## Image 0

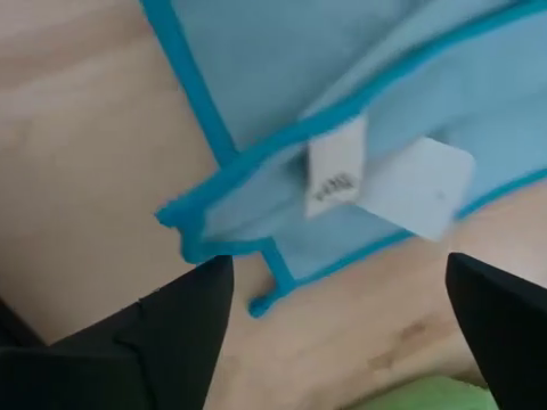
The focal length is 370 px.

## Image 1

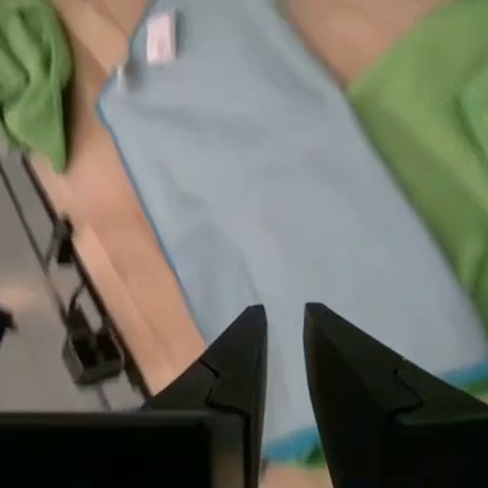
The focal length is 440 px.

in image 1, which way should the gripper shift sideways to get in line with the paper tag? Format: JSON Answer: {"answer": "left"}
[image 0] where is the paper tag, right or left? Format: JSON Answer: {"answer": "right"}
